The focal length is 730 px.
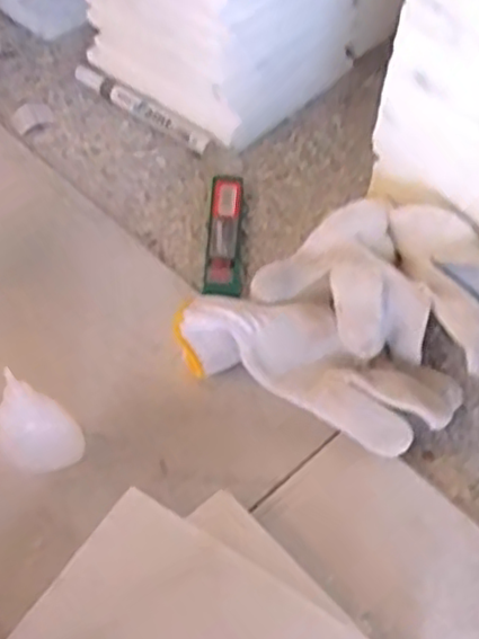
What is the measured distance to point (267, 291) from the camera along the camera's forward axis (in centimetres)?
43.0

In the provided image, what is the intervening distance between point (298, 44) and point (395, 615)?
42.0 cm

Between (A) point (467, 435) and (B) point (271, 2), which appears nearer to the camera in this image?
(A) point (467, 435)

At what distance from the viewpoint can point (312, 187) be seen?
565mm

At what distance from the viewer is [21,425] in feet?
1.198

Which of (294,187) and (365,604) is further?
(294,187)

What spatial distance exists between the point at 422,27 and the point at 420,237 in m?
0.120

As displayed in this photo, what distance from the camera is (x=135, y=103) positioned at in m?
0.601

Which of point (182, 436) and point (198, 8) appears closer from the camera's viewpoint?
point (182, 436)

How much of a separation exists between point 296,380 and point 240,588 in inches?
4.93

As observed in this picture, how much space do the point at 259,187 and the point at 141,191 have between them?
0.292ft

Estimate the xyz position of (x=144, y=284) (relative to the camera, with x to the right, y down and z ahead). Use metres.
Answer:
(-0.064, -0.023, 0.495)

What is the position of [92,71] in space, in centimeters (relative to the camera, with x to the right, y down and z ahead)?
(-12.0, -20.1, 61.9)

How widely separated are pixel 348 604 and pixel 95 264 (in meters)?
0.281

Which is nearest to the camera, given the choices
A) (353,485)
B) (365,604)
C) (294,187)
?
(365,604)

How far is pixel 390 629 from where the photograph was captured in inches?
14.10

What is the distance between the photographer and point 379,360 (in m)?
0.455

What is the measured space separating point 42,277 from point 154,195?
11.3 centimetres

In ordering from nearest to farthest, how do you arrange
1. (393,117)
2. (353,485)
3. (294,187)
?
(353,485)
(393,117)
(294,187)

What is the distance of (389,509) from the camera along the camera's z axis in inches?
15.57

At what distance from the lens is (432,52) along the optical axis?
432 mm

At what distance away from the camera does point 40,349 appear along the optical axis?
456mm

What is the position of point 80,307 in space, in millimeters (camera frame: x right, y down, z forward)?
(-105, -8, 480)
